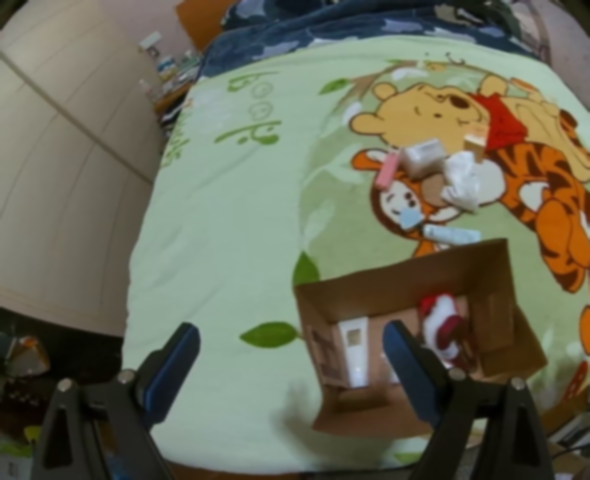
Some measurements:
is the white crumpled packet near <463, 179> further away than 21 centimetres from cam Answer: yes
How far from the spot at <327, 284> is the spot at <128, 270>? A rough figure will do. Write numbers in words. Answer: one hundred eighteen centimetres
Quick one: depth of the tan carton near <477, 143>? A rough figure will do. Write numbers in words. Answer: thirty-three centimetres
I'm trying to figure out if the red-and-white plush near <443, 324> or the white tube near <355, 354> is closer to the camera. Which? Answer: the red-and-white plush
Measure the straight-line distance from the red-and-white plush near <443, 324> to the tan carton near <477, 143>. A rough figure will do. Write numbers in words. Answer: thirty-three centimetres
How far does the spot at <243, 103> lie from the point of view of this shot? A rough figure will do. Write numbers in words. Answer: sixty-five centimetres
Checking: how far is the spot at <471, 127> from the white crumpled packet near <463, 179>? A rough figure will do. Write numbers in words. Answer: fifteen centimetres
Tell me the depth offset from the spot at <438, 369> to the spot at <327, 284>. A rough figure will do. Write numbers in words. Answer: sixteen centimetres
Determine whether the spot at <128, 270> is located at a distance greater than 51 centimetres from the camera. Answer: yes
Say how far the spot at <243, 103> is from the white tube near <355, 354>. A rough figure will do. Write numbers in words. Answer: seventy centimetres
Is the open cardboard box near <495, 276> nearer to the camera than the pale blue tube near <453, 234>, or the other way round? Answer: the open cardboard box
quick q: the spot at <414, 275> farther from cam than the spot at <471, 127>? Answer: no
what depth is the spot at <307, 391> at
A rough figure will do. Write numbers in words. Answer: thirty-two centimetres
